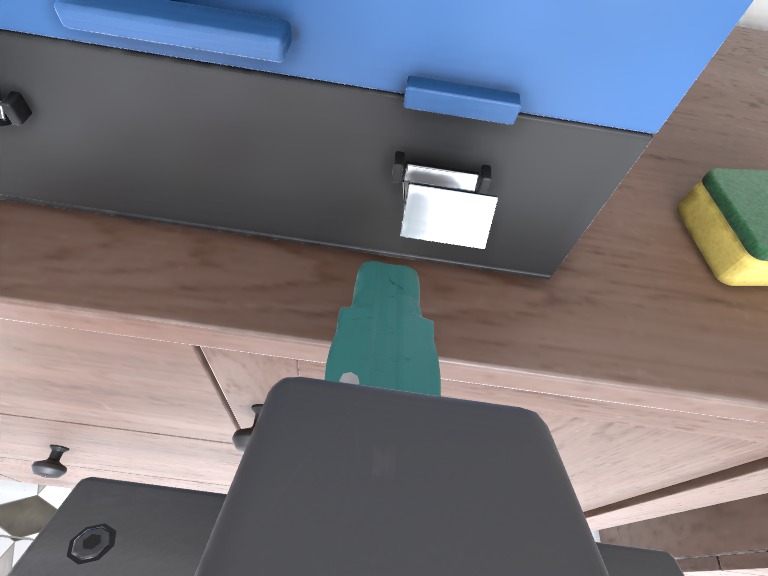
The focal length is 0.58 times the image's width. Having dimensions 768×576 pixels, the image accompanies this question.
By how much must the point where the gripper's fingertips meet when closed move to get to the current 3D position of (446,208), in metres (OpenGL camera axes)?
(0.020, 0.025, 0.018)

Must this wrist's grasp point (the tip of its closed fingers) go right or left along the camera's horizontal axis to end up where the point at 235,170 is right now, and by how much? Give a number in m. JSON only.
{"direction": "left", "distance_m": 0.067}

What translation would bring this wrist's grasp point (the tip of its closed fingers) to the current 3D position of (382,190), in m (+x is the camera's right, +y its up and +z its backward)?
(-0.002, 0.042, -0.035)

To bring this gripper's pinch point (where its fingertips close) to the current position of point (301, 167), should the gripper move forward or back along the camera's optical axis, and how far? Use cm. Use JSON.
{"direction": "forward", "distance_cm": 2.9}

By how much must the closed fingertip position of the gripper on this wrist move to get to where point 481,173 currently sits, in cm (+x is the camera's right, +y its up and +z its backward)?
(3.9, 4.5, -1.6)

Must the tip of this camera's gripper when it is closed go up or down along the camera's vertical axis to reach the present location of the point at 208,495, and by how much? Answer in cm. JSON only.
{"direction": "down", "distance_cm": 2.9}

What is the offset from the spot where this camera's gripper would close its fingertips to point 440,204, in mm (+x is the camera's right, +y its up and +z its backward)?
(18, 26, 18)

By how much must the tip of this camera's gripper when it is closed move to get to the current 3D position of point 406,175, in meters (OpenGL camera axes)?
(0.008, 0.044, -0.016)

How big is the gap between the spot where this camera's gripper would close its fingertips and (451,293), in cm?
7.5

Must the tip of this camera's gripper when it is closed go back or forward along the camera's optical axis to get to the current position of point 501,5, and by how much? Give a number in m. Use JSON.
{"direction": "back", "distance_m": 0.032}

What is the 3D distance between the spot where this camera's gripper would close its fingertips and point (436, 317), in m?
0.065

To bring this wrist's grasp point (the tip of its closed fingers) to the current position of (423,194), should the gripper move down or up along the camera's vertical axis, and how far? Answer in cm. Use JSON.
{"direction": "up", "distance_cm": 2.9}

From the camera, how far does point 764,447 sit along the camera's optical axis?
1.057 ft

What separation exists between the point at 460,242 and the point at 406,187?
3.6 centimetres

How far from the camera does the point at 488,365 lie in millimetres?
215

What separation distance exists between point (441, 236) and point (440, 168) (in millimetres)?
42

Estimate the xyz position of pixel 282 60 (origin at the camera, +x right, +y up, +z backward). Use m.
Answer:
(-0.032, 0.073, -0.144)

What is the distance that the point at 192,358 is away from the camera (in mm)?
269

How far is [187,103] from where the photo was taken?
6.93 inches

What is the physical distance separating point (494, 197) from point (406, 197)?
0.029m
